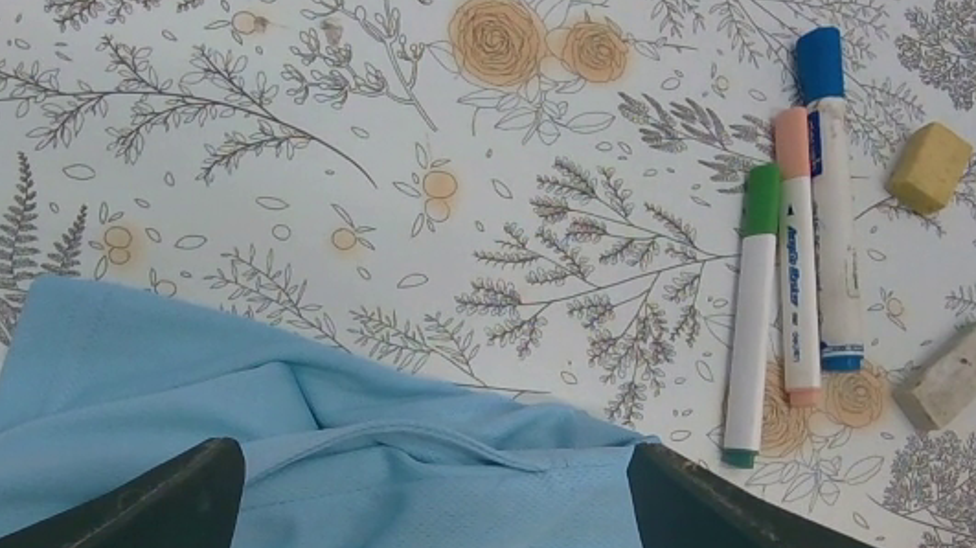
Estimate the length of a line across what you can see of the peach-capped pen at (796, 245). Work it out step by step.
Actual size ≈ 12.2 cm
Edges: (790, 109), (804, 407)
Size in pixels = √((804 - 790)² + (407 - 109)²) = 298 px
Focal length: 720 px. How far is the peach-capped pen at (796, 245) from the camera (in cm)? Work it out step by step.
Distance from the camera = focal length × actual size / size in pixels = 720 × 12.2 / 298 = 29.5 cm
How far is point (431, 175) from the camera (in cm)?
27.3
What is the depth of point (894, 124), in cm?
31.3
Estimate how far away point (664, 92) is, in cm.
29.5
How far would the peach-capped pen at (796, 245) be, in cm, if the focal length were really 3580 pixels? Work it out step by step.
Distance from the camera = focal length × actual size / size in pixels = 3580 × 12.2 / 298 = 146.6 cm
